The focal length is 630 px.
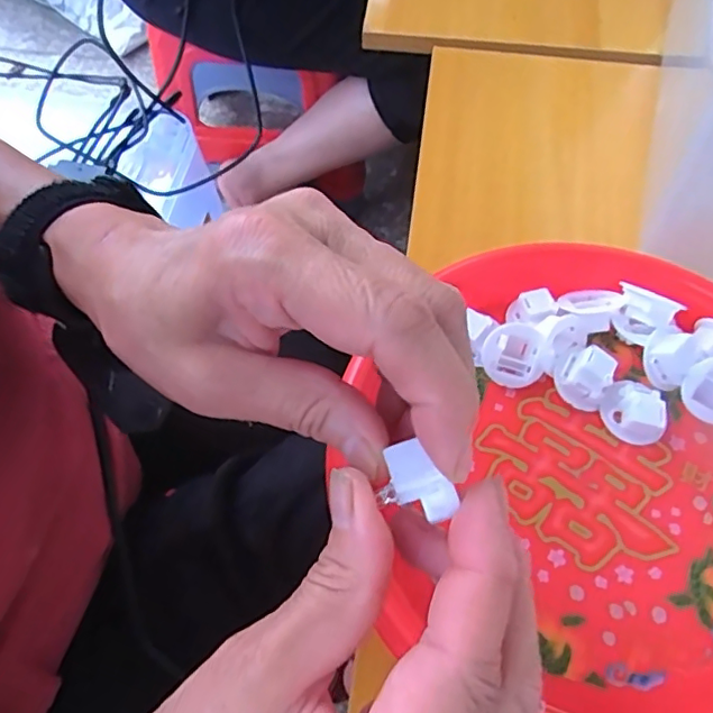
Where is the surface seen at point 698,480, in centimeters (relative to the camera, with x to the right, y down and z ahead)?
(16.5, 6.0, 30.9)

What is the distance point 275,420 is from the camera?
7.11 inches

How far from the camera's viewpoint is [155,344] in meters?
0.18

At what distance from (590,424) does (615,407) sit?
0.02 meters

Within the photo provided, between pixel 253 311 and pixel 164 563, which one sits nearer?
pixel 253 311

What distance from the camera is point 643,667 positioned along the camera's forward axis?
272 millimetres

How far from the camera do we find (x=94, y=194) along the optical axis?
0.23 metres

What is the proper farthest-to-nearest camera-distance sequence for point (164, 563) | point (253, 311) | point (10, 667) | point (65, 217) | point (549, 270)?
point (549, 270)
point (164, 563)
point (10, 667)
point (65, 217)
point (253, 311)

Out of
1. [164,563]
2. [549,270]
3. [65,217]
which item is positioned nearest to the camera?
[65,217]

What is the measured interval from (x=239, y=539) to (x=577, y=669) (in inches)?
6.44

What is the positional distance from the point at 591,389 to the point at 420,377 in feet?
0.66

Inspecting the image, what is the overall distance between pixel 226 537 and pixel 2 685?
111mm

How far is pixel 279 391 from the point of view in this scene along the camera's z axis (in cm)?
17.7

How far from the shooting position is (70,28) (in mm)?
1140

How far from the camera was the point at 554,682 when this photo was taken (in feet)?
0.88

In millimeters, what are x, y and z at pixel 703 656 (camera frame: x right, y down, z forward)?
(148, 128, 275)

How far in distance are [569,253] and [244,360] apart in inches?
9.13

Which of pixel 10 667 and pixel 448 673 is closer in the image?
pixel 448 673

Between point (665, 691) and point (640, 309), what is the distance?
6.86 inches

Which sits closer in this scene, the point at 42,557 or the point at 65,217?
the point at 65,217

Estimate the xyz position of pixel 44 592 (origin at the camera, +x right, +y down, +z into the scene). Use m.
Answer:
(-0.144, 0.109, 0.286)

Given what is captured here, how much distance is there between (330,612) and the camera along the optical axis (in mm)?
154

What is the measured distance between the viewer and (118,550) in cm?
31.5
